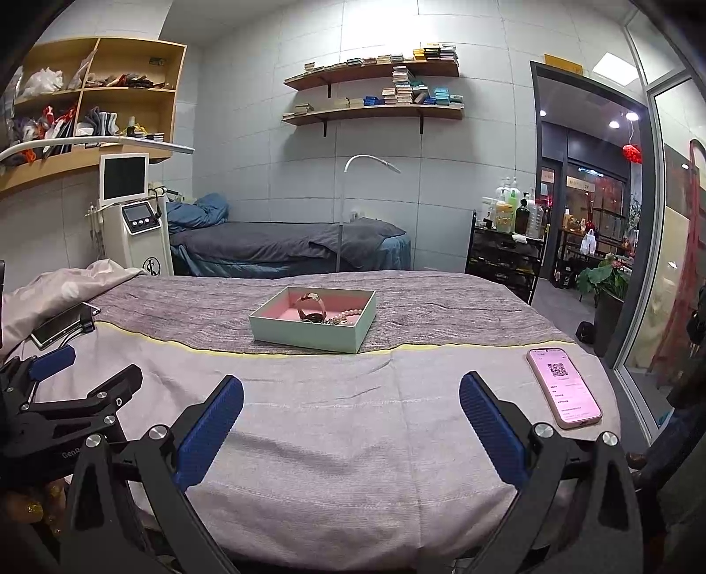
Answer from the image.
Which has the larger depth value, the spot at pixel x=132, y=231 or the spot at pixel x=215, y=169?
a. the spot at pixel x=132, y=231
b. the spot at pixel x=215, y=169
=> b
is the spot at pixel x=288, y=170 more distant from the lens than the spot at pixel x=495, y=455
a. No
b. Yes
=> b
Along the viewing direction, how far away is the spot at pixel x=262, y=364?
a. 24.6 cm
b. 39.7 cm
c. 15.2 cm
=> b
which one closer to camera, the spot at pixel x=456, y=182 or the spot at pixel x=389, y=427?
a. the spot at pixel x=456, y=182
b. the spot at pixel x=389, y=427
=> b
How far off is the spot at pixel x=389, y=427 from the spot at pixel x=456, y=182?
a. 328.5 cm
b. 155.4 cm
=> b
